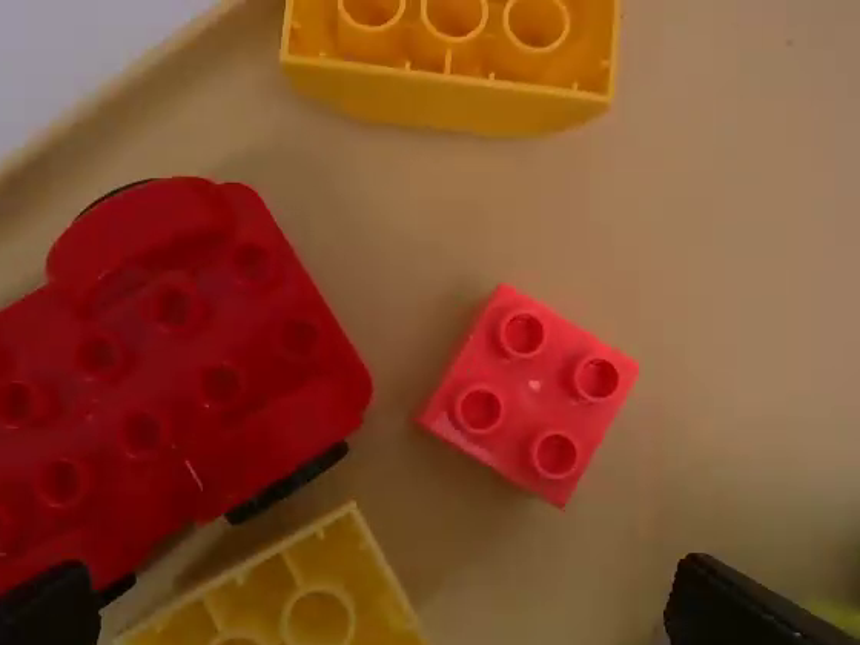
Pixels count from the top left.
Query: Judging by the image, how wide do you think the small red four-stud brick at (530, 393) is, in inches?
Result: 1.3 inches
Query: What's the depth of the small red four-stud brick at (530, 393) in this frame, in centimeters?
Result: 11.5 centimeters
